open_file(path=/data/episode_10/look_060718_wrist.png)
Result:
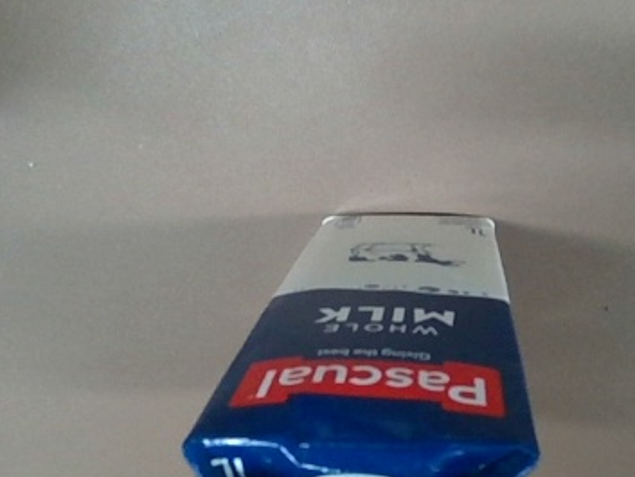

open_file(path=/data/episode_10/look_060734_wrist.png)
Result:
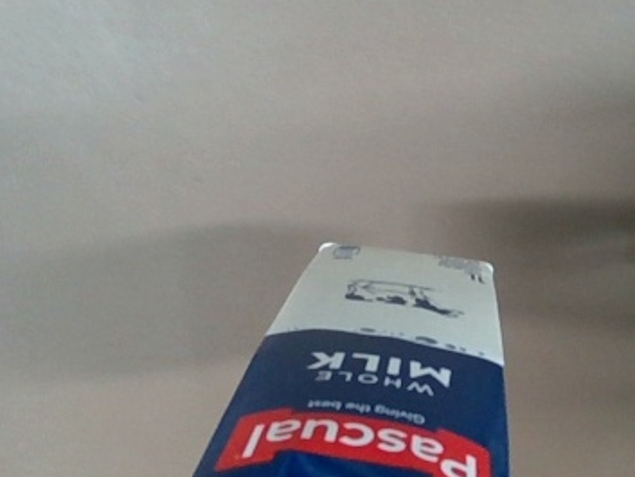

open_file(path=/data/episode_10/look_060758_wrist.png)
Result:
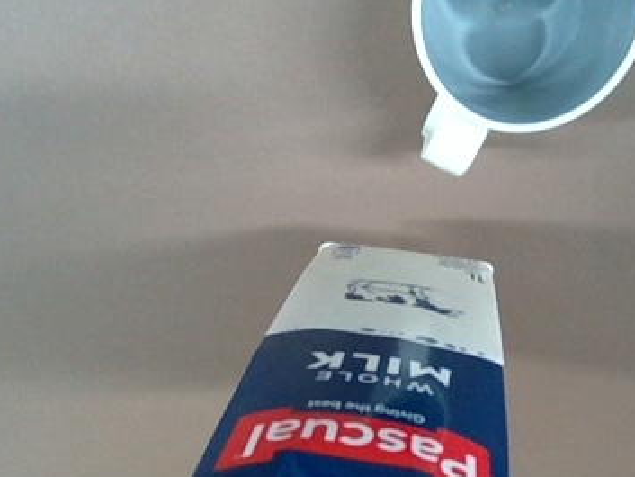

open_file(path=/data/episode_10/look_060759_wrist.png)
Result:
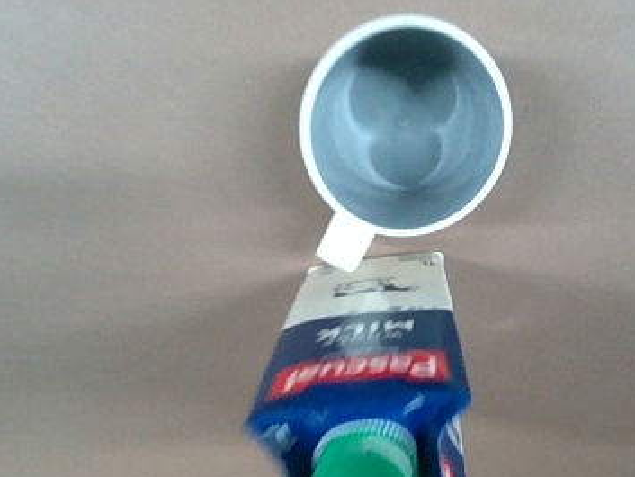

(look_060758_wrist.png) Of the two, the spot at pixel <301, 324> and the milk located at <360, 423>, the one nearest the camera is the milk located at <360, 423>.
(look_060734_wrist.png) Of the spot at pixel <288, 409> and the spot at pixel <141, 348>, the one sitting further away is the spot at pixel <141, 348>.
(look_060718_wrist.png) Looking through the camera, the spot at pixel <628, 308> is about 29.7 centimeters away.
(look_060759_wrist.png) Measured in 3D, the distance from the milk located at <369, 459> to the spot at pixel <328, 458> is 1.2 centimeters.
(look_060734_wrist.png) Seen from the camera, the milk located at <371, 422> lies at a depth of 13.8 centimeters.
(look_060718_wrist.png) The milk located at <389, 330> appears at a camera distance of 16.6 centimeters.
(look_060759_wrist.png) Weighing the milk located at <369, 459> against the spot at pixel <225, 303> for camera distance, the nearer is the milk located at <369, 459>.
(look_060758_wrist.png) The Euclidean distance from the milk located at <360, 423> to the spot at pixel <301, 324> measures 4.7 centimeters.
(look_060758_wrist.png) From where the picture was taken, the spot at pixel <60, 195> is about 39.7 centimeters away.
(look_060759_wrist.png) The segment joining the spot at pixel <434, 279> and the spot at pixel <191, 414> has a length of 17.7 centimeters.
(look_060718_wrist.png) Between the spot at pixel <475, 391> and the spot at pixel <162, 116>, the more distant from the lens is the spot at pixel <162, 116>.
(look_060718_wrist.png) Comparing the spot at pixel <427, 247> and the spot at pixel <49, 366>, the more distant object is the spot at pixel <49, 366>.
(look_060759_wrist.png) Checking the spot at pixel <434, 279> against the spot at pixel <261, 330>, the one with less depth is the spot at pixel <434, 279>.
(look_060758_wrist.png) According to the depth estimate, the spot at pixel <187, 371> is 42.0 centimeters from the camera.
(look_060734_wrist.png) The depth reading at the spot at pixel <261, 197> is 45.0 centimeters.
